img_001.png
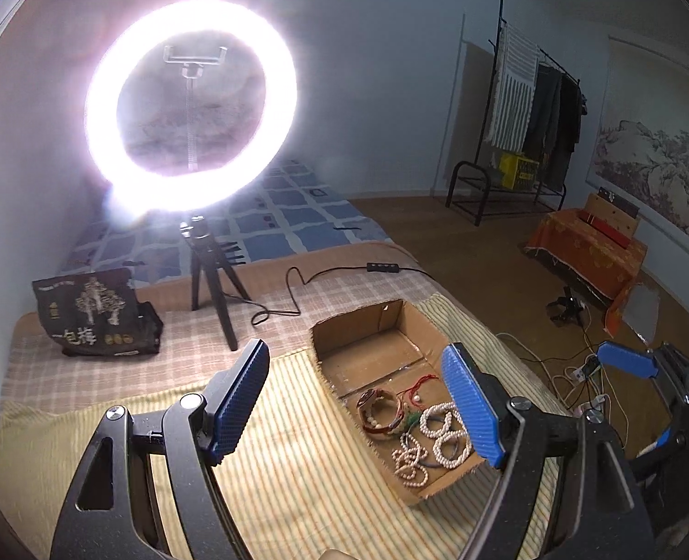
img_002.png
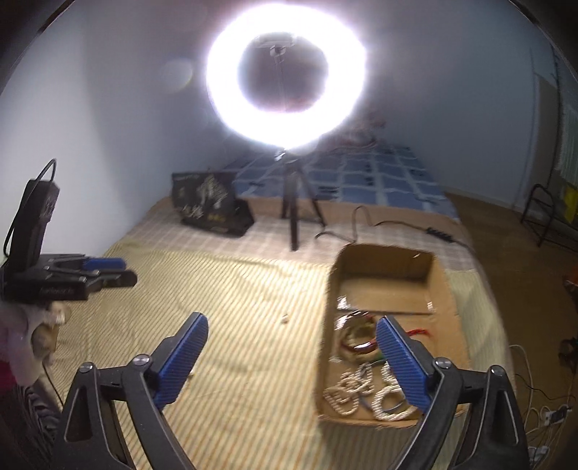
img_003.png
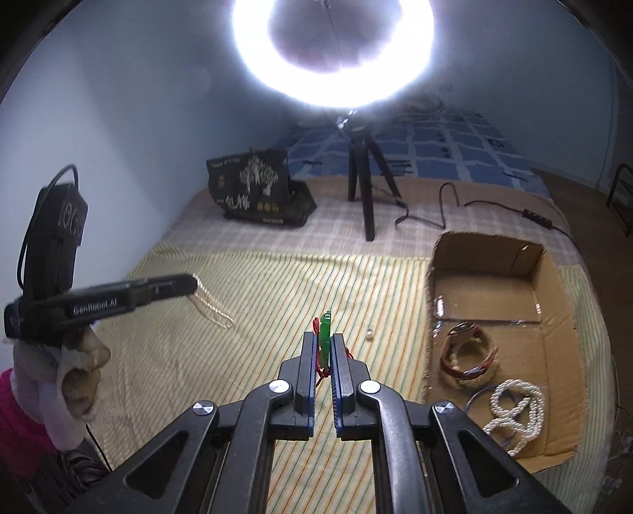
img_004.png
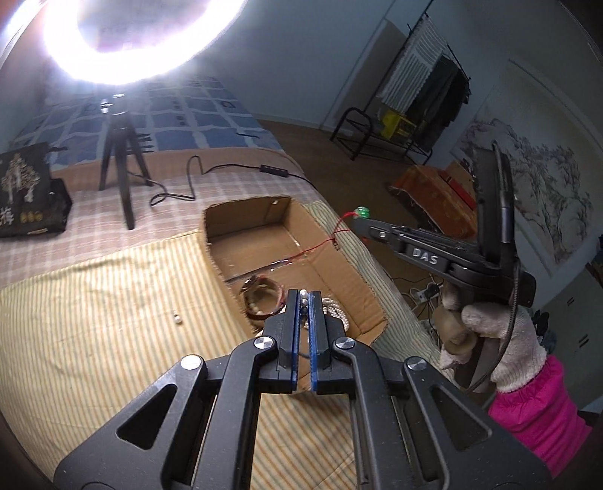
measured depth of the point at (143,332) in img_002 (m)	0.31
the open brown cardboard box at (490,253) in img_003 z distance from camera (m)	0.26
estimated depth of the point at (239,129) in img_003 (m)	0.77
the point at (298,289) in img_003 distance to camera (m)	0.34
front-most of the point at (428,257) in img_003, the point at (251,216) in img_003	point at (428,257) in img_003
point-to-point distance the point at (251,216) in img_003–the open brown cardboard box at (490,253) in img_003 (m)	0.44
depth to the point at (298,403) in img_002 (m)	0.22
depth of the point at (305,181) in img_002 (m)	0.45
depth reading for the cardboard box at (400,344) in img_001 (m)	0.44
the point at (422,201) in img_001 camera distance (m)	2.06
